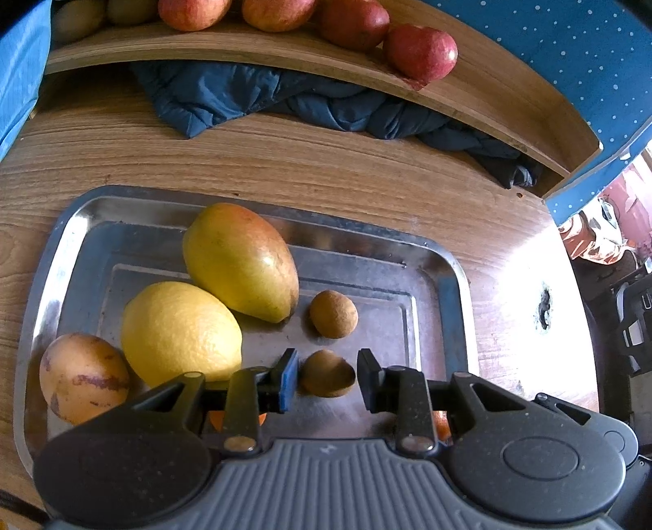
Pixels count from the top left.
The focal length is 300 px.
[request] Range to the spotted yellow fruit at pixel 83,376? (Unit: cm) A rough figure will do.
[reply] Estimated at 10 cm.
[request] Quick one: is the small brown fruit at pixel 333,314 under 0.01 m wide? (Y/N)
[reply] N
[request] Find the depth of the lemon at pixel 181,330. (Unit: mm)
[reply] Close to 114 mm.
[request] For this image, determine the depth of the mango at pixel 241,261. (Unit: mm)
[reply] Estimated at 138 mm.
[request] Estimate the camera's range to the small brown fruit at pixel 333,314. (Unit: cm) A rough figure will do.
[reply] Approximately 17 cm.
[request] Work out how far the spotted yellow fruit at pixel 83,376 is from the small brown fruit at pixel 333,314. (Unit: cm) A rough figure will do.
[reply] Somewhere around 14 cm.
